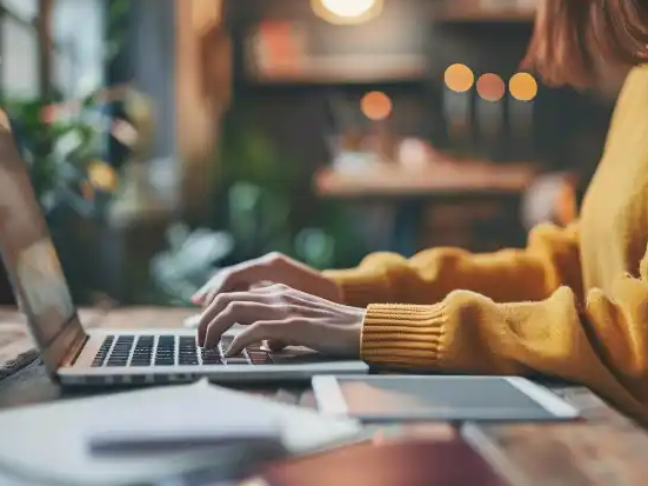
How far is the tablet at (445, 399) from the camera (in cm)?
64.5
